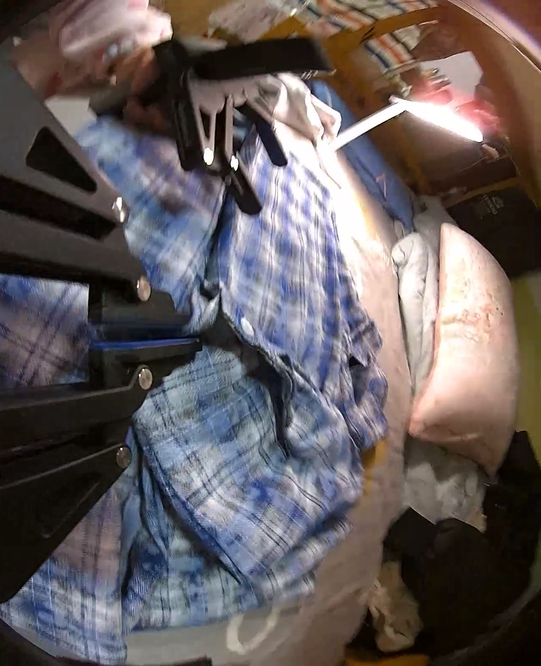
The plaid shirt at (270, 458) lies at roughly 15.1 centimeters from the camera.
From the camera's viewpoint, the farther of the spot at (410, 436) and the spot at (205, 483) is the spot at (410, 436).
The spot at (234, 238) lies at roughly 19.4 centimeters from the camera.
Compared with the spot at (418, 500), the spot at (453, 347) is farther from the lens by 8.8 centimeters.
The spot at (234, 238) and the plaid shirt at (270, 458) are 16.4 centimeters apart.
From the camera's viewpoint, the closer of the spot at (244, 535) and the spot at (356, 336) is the spot at (244, 535).
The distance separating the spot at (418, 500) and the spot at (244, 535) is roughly 52.1 centimeters.
